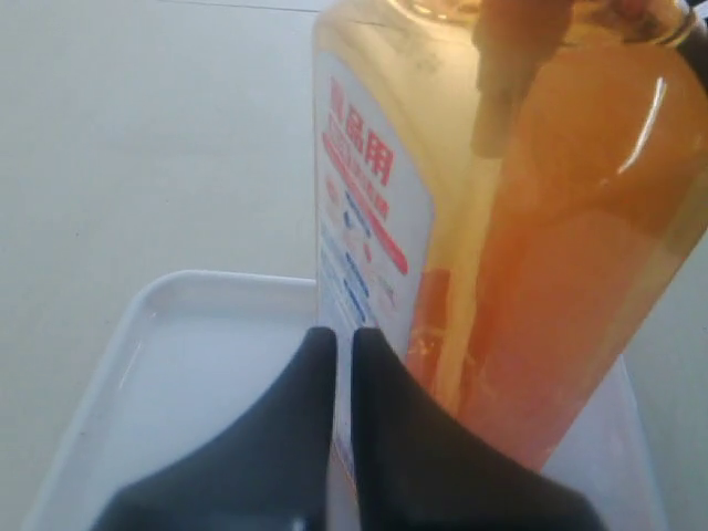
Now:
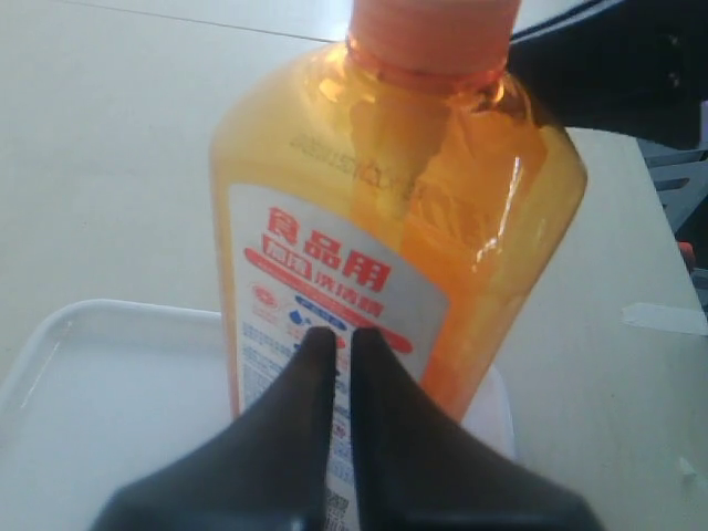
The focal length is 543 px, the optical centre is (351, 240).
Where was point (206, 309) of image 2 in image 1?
[291, 281]
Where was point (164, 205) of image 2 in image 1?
[239, 183]
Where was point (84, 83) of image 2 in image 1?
[151, 73]
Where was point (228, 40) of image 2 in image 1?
[285, 22]
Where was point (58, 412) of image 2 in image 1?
[157, 384]
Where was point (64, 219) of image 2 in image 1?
[145, 201]
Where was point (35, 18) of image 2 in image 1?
[98, 15]
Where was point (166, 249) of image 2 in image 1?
[245, 225]
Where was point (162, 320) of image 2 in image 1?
[249, 293]
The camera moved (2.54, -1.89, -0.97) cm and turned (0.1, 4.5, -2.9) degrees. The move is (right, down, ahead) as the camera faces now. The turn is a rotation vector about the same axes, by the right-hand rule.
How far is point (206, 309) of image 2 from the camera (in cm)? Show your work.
Same point in image 1: (291, 281)
Lens distortion: small
Corrected for the turn = (291, 281) rotated by (-0.1, -4.5, 2.9) degrees = (245, 278)
Shift in x = 245 - 206 = 39 px
Pixels from centre = 245 - 351 = -106 px
Depth = (focal length * move right - pixels from centre * move ahead) / shift = (543 * 2.54 - (-106) * (-0.97)) / 39 = (1379.22 - 102.82) / 39 = 1276.4 / 39 = 32.7 cm
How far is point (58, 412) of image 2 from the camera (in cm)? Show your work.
Same point in image 1: (157, 384)
Lens distortion: small
Corrected for the turn = (157, 384) rotated by (-0.1, -4.5, 2.9) degrees = (100, 378)
Shift in x = 100 - 58 = 42 px
Pixels from centre = 100 - 351 = -251 px
Depth = (focal length * move right - pixels from centre * move ahead) / shift = (543 * 2.54 - (-251) * (-0.97)) / 42 = (1379.22 - 243.47) / 42 = 1135.75 / 42 = 27.0 cm
